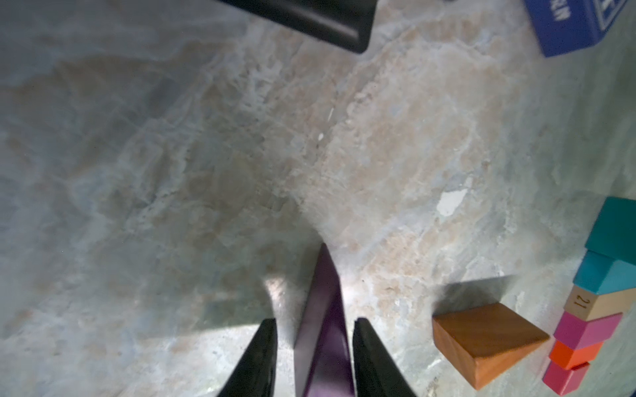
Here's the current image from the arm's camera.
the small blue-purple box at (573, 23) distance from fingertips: 0.157 m
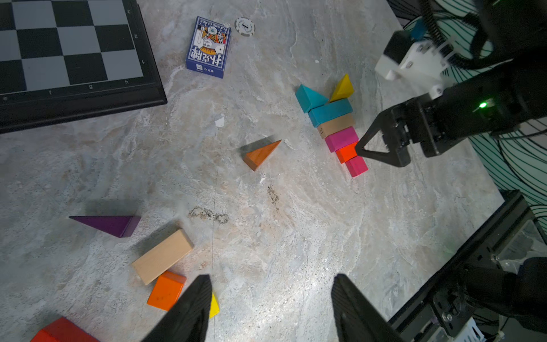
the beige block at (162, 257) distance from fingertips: 0.184 m
